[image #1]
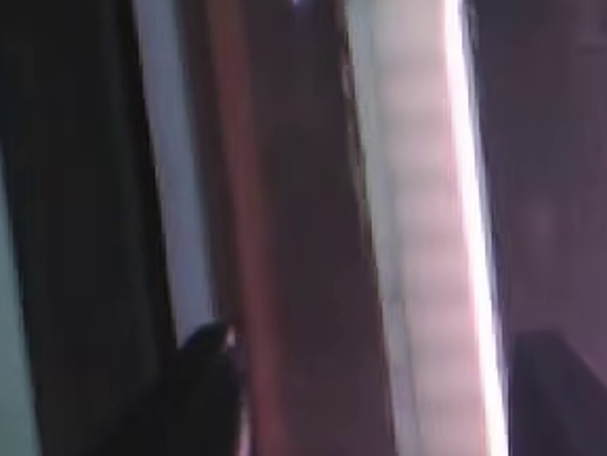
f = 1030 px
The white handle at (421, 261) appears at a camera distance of 14.8 centimeters.
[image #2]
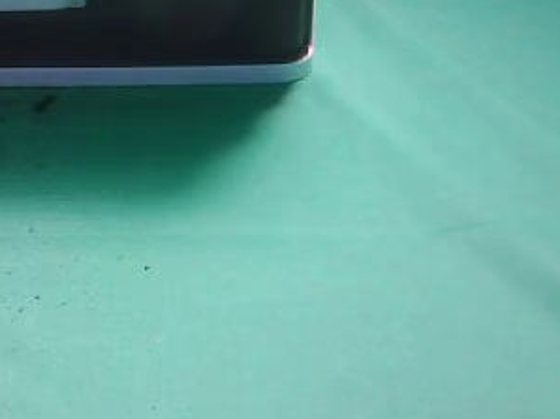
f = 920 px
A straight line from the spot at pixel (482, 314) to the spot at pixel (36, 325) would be 16.2 centimeters long.
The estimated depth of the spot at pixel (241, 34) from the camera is 48.3 centimeters.
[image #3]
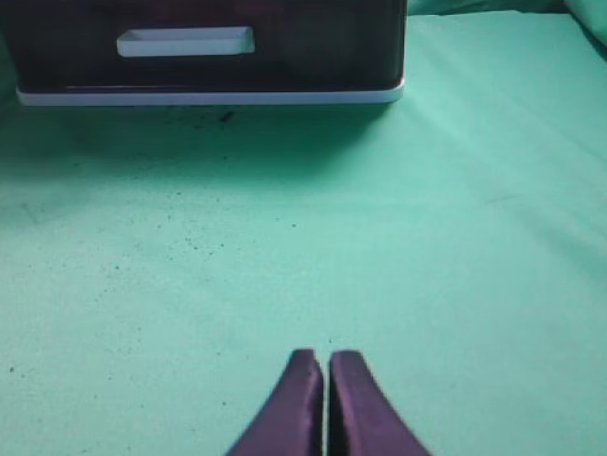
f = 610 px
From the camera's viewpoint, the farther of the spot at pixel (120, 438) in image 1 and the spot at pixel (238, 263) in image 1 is the spot at pixel (238, 263) in image 1.
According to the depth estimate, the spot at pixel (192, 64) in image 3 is 48.7 centimeters from the camera.
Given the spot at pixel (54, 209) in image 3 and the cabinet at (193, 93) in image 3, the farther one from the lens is the cabinet at (193, 93) in image 3.
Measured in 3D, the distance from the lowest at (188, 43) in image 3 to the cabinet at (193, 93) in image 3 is 5.4 centimeters.
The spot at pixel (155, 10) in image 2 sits 47.4 centimeters from the camera.
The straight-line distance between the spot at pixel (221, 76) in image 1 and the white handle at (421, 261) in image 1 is 5.2 centimeters.
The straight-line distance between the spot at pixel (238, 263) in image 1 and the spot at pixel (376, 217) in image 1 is 3.8 centimeters.
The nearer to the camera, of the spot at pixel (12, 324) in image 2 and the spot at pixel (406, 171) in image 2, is the spot at pixel (12, 324) in image 2.
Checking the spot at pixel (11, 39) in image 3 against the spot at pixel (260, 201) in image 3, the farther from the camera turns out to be the spot at pixel (11, 39) in image 3.
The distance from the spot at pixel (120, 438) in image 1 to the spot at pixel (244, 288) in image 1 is 8.9 centimeters.
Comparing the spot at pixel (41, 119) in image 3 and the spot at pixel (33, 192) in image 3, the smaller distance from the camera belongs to the spot at pixel (33, 192) in image 3.
